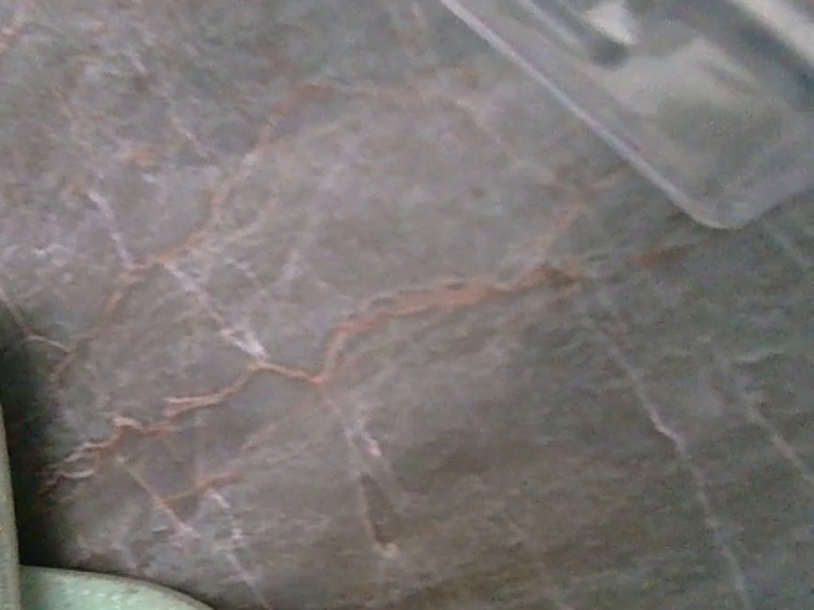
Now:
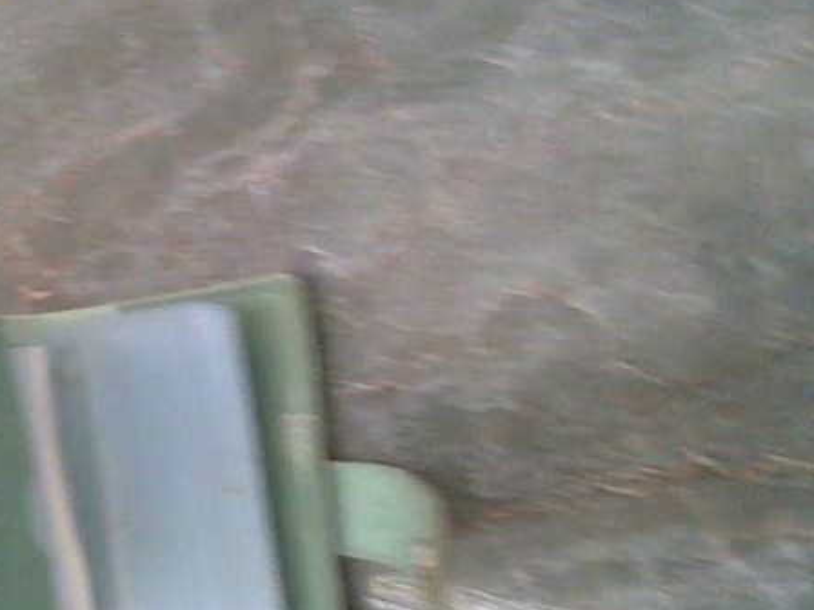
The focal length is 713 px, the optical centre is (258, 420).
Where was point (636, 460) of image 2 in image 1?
[78, 437]
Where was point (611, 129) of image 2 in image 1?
out of view
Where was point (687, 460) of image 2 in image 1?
[112, 424]
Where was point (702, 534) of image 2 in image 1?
[150, 503]
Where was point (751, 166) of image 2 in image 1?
[52, 97]
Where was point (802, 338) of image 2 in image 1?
[146, 264]
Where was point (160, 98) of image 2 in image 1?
out of view
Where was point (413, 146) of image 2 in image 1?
out of view
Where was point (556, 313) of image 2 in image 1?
out of view
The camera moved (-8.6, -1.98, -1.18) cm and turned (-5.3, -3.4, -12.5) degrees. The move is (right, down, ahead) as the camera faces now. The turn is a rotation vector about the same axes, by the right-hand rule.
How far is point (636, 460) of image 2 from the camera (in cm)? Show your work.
Same point in image 1: (78, 437)
Lens distortion: small
With the camera's turn undone = (78, 437) rotated by (5.3, 3.4, 12.5) degrees = (129, 337)
Disparity in x = 129 − 636 = -507 px
Pixels from centre = 129 − 258 = -129 px
Depth = (focal length × move right − pixels from centre × move ahead) / disparity = (713 × (-8.6) − (-129) × (-1.18)) / (-507) = (-6131.8 − 152.22) / (-507) = -6284.02 / (-507) = 12.4 cm
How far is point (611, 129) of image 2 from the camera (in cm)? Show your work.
Same point in image 1: out of view, so can't triangulate
Depth by eye ≈ 11.6 cm
